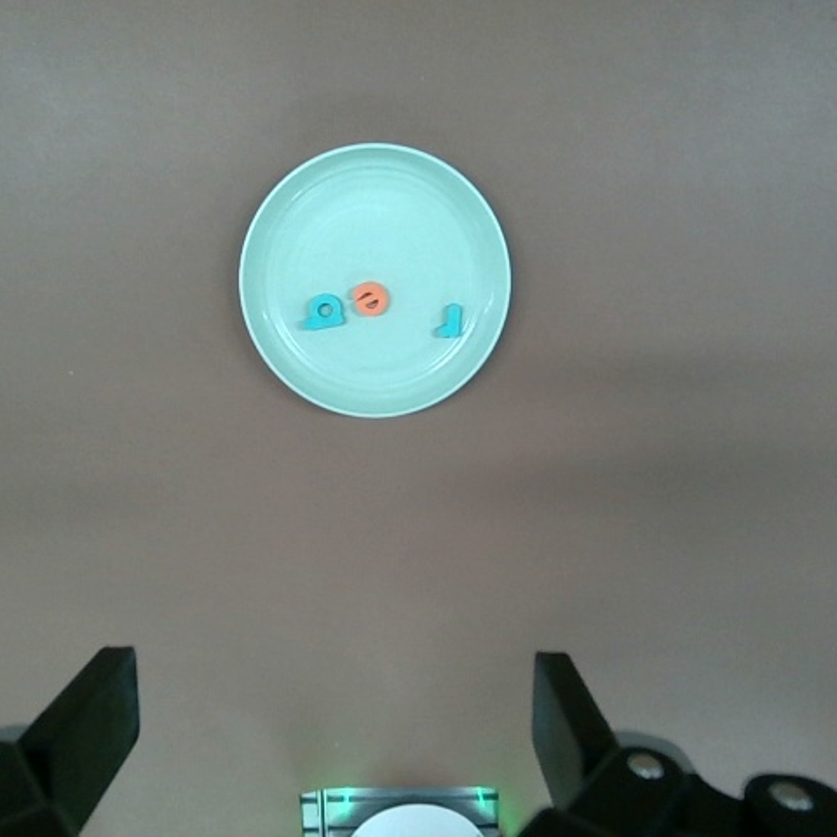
* **the round mid-blue plate at <375, 213> from fingertips, gripper axes:** Right: 6 millimetres, up: 172 millimetres, forward: 353 millimetres.
